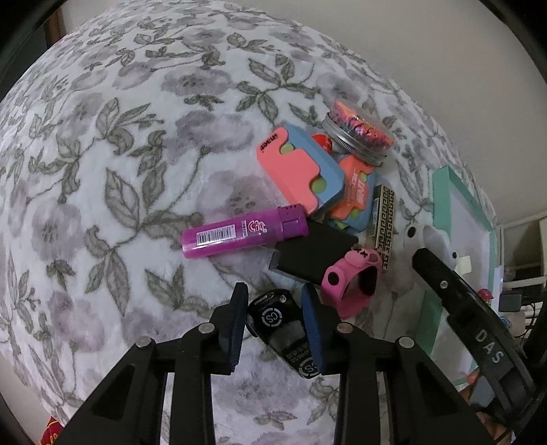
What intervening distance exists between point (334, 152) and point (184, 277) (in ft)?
0.528

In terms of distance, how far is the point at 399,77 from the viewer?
25.9 centimetres

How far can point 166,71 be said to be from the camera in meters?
0.152

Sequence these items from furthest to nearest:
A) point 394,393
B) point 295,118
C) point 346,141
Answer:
point 295,118, point 346,141, point 394,393

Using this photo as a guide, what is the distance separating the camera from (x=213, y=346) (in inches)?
2.74

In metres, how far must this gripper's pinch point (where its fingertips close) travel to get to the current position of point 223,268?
0.036

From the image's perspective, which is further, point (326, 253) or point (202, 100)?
point (202, 100)

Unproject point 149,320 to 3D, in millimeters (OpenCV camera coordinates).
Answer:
(-83, 57, 116)

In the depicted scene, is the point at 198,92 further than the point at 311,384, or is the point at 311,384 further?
the point at 198,92

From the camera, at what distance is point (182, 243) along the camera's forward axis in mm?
132

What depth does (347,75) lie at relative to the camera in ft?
0.729

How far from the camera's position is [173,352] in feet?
0.212

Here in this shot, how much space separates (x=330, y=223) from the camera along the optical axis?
0.151 meters

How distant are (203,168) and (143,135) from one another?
6.5 cm

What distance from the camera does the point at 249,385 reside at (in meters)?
0.125

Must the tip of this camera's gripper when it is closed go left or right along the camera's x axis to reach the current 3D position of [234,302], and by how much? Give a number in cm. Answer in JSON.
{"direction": "left", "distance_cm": 1.8}

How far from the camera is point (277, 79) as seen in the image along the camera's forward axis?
184 mm

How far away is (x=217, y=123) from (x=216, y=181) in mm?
57

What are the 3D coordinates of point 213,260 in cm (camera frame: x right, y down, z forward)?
(-3.9, 1.7, 13.6)

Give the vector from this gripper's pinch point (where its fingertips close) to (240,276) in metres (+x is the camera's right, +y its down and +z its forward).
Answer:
(-0.022, -0.007, 0.009)

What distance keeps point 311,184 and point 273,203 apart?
37 mm

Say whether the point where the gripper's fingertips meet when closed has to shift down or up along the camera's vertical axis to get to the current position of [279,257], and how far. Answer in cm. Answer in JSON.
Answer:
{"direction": "up", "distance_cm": 2.2}

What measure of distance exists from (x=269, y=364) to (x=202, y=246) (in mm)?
96

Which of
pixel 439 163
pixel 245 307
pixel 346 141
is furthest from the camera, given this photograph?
pixel 439 163

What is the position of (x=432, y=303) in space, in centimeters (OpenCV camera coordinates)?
(17.1, 7.3, 16.9)

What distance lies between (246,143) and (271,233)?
86mm

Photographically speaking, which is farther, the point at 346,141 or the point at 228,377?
the point at 346,141
